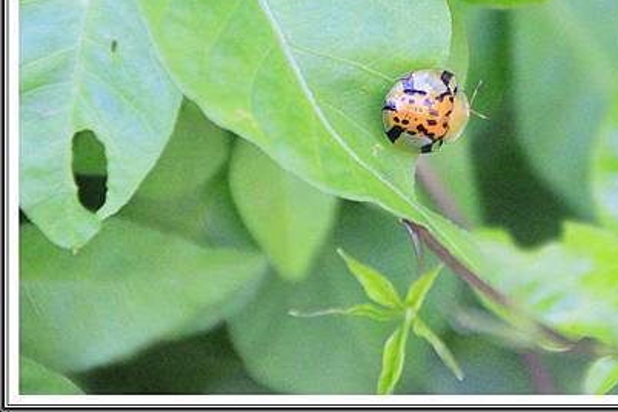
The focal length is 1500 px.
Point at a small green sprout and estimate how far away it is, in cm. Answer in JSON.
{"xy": [395, 314], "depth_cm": 19.3}
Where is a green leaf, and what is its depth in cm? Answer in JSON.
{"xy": [292, 20], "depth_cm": 16.9}
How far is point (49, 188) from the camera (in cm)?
17.6
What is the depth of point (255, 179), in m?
0.211
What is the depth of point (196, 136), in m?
0.203
